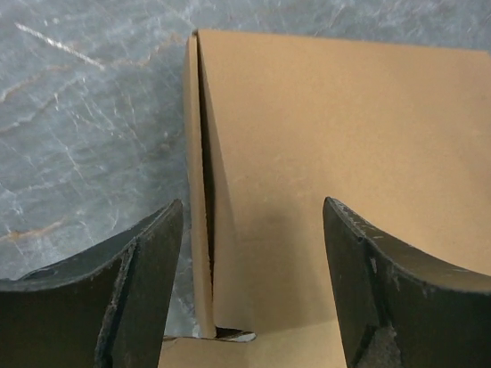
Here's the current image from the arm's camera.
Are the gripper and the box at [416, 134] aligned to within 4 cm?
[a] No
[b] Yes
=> a
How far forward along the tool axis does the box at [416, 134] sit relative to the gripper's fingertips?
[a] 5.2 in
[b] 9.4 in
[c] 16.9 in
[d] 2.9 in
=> d
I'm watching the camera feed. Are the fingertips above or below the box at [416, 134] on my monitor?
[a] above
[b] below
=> b
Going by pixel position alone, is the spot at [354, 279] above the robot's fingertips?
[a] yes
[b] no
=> b
